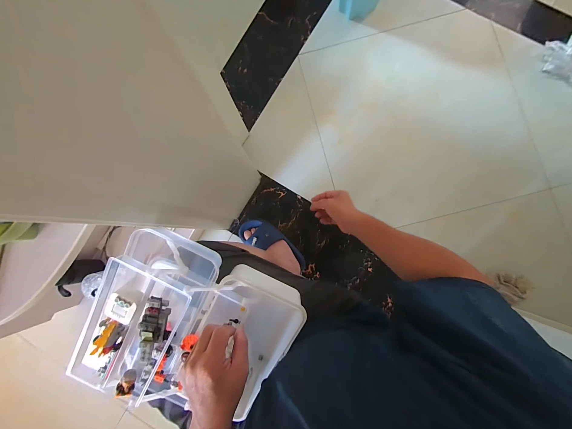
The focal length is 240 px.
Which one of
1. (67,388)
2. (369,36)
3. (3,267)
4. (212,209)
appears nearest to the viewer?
(3,267)

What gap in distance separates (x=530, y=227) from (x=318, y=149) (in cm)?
87.6

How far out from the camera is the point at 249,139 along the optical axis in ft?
3.191

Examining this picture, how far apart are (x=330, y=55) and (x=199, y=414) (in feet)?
3.747

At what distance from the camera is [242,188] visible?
3.002 ft

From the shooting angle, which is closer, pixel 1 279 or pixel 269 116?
pixel 1 279

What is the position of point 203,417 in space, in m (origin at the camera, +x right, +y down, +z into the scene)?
(-0.110, 0.272, 0.325)

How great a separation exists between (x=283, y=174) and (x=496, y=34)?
98.7cm

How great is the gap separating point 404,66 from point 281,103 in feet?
1.596

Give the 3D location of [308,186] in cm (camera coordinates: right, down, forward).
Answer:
(8.9, -11.2, 96.7)

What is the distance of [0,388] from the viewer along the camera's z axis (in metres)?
1.134

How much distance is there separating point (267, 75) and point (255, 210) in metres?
0.559

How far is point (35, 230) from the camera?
0.406 meters

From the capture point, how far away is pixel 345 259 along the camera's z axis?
0.944 meters

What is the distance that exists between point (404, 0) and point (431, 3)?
0.394 ft

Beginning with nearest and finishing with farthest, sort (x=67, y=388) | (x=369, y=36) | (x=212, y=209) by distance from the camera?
(x=212, y=209) → (x=369, y=36) → (x=67, y=388)

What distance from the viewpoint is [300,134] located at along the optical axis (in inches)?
38.55

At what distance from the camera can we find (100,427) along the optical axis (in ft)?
3.577

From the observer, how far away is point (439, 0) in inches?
37.62

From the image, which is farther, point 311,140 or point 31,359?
point 31,359

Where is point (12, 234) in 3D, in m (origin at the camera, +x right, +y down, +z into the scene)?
(-0.403, 0.029, 0.357)

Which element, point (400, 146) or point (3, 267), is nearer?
point (3, 267)

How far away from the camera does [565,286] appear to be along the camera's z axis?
0.908 metres
